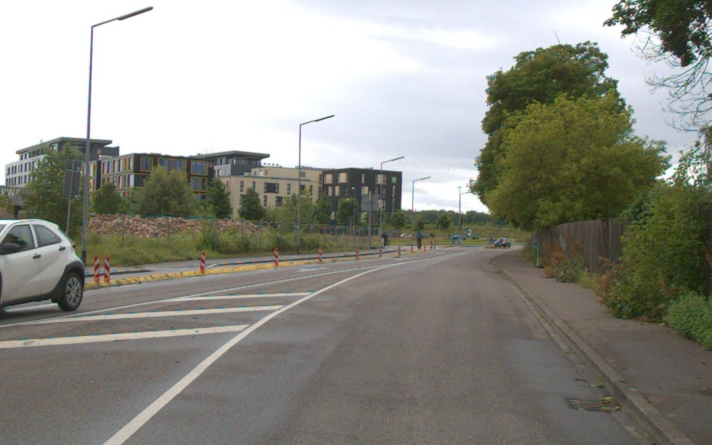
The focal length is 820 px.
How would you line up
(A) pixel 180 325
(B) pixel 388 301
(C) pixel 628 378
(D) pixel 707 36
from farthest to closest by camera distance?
(D) pixel 707 36 → (B) pixel 388 301 → (A) pixel 180 325 → (C) pixel 628 378

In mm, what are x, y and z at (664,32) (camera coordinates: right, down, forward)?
(10476, -6151, 28425)

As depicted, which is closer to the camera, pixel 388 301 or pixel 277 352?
pixel 277 352

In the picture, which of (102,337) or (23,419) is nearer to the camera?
(23,419)

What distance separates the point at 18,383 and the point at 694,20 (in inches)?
1077

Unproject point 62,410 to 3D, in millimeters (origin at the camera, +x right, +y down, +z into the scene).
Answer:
(-2337, 1427, 6486)

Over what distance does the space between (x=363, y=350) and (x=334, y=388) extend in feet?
8.77

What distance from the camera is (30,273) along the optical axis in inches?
505

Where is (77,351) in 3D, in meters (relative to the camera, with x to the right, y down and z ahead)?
(-3.20, 1.41, 9.36)

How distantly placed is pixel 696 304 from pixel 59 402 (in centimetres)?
974

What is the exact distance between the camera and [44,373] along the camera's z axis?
25.9 feet

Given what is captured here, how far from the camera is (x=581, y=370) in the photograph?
989cm

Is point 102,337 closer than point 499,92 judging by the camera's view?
Yes

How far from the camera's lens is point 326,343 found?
1114 cm

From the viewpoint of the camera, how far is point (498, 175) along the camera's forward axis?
49038 mm

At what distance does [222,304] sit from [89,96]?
53.6ft

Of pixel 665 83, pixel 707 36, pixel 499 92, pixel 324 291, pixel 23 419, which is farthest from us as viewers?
pixel 499 92

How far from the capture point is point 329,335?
1201 centimetres

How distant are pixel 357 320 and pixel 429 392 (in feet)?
20.7

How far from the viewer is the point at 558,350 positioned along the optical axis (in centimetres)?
1176

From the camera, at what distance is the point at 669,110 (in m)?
29.1

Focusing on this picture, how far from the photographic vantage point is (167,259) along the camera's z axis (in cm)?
3605

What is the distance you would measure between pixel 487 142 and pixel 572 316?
124 ft
